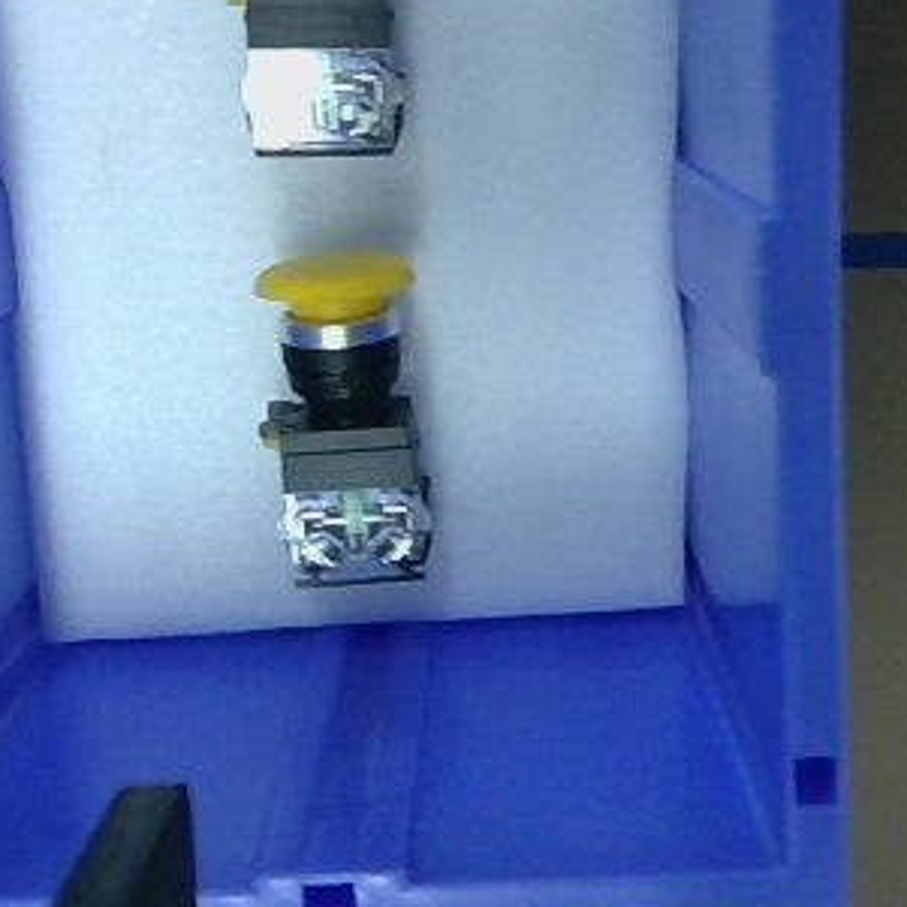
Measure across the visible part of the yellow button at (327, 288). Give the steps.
Actual span: about 3.6 cm
Endpoints: (260, 296), (410, 279)
Span in pixels = sqrt((410 - 260)^2 + (296 - 279)^2) = 151 px
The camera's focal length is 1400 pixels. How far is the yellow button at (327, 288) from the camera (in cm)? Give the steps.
Distance from the camera = focal length * actual span / span in pixels = 1400 * 3.6 / 151 = 33.4 cm
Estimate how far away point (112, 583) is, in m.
0.37
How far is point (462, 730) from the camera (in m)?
0.33
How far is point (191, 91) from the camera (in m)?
0.35
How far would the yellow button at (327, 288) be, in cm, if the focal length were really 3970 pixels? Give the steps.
Distance from the camera = focal length * actual span / span in pixels = 3970 * 3.6 / 151 = 94.6 cm
